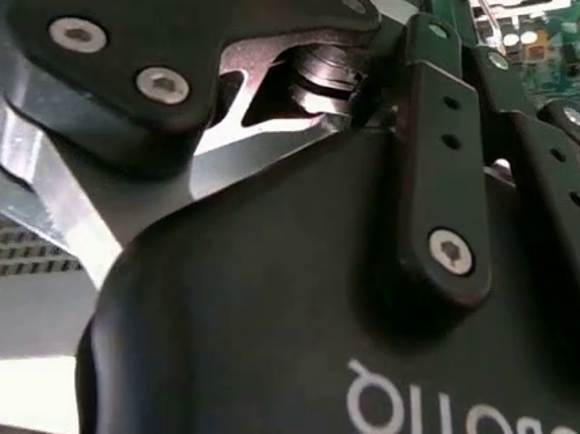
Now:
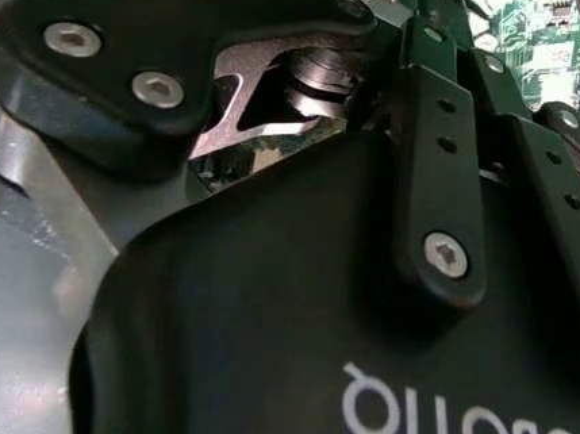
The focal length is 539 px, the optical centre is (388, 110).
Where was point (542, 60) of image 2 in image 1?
out of view
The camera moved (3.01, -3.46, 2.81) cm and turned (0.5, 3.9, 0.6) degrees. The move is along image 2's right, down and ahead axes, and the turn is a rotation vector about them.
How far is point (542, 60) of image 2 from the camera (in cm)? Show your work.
In image 1: out of view, so can't triangulate
Depth ≈ 18.0 cm
